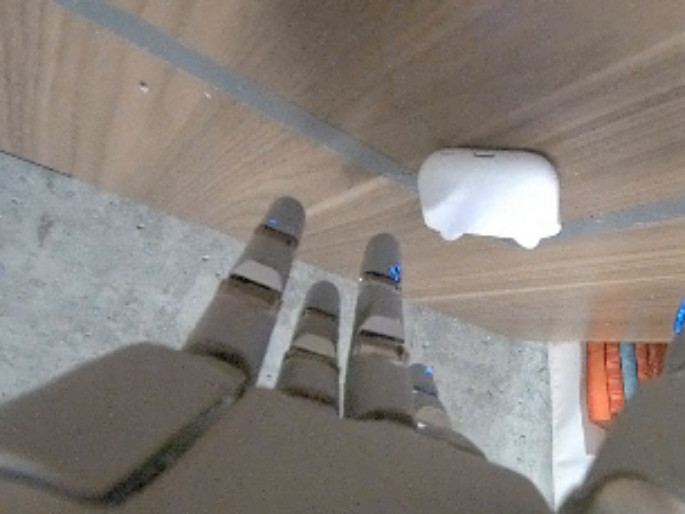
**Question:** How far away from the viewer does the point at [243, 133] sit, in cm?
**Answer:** 24.7 cm from the camera.

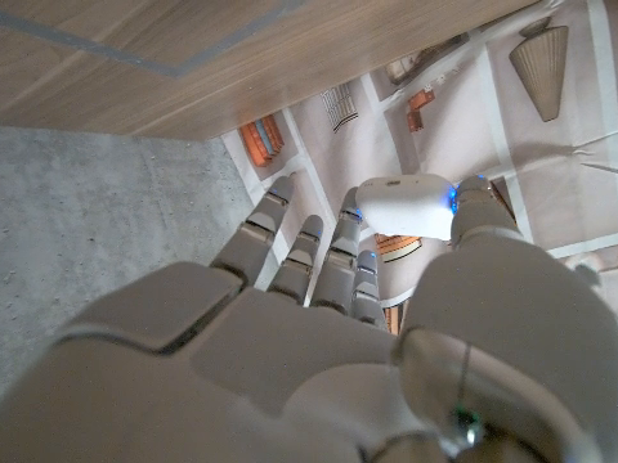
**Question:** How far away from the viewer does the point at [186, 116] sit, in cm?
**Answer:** 53.1 cm from the camera.

